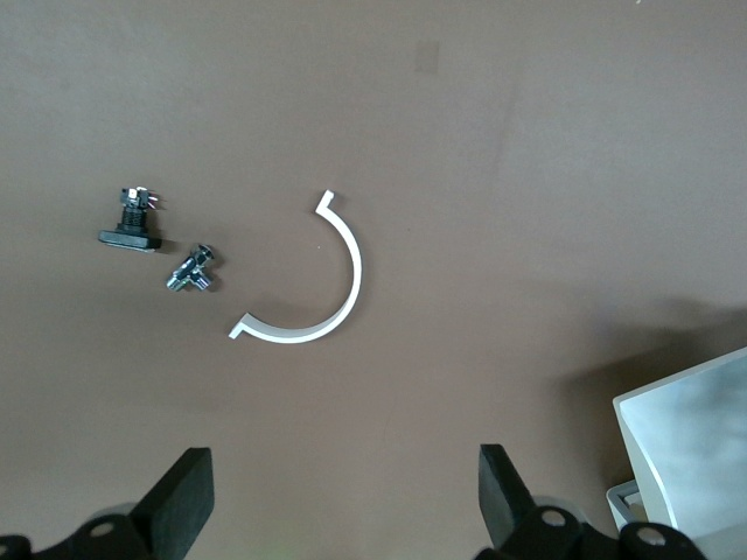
how far forward along the gripper's pointing direction is the white curved strip relative to the finger tips
Answer in millimeters.
343 millimetres
How far apart sideways are the gripper tips and the white curved strip, and in what direction (millimeters)?
133 millimetres to the left
